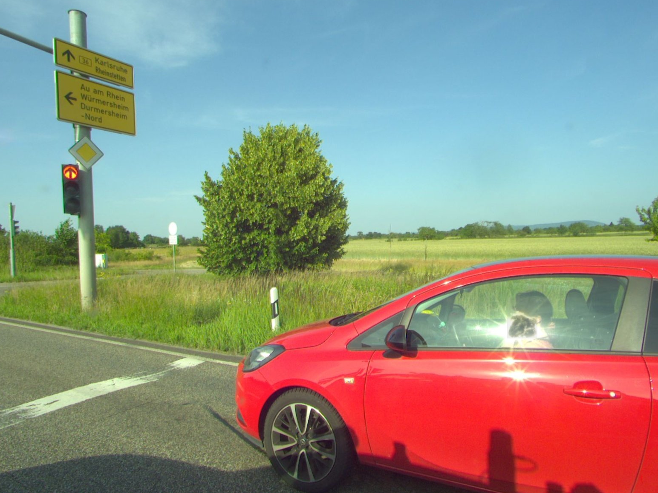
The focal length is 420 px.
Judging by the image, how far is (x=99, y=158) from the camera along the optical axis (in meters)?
10.1

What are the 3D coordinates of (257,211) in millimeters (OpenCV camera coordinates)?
(-2990, -1399, 17217)

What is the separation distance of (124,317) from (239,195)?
905 cm

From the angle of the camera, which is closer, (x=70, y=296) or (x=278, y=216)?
(x=70, y=296)

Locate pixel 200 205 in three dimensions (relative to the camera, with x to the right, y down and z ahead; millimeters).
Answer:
(-5675, -1721, 18039)

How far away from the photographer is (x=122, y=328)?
7.79m

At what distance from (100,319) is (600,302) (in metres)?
9.09

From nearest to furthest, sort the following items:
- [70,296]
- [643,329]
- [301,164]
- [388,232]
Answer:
[643,329] < [70,296] < [301,164] < [388,232]

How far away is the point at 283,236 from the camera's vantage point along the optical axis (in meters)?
16.9

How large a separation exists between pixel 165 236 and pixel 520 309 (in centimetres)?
2000

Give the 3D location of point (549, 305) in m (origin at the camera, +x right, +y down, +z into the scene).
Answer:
(1.27, 0.33, 2.50)

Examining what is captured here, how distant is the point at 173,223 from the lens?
20396mm

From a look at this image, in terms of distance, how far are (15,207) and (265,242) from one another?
1539cm

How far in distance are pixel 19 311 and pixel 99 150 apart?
4.28 metres

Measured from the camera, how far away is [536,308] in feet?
8.14

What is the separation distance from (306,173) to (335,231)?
9.12 feet

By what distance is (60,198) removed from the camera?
970 cm

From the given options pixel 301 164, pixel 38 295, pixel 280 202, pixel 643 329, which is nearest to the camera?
pixel 643 329

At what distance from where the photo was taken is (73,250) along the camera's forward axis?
96.2ft

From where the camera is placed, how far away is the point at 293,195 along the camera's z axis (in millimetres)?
17230

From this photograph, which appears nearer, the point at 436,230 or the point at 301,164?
the point at 301,164

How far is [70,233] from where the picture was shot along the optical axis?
96.3 feet

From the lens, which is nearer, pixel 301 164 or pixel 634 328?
pixel 634 328
